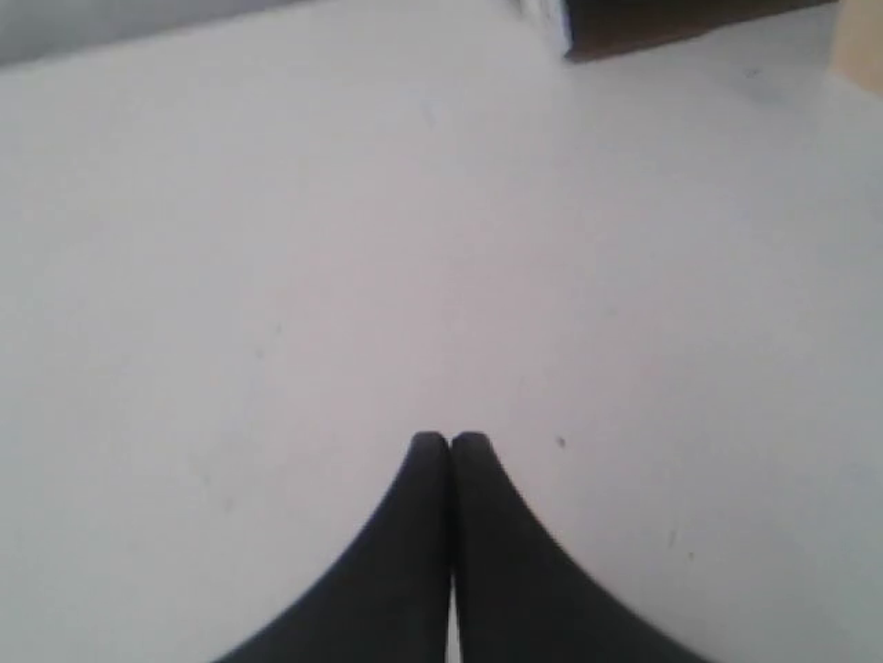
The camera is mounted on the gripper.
* **the cube at (862, 57) vertical offset from gripper line, end-effector frame:** Up by 0.064 m.
* **end effector to the cube at (862, 57) axial:** 0.337 m.
* **fingertip-to-cube at (862, 57) lateral offset:** Right by 0.253 m.
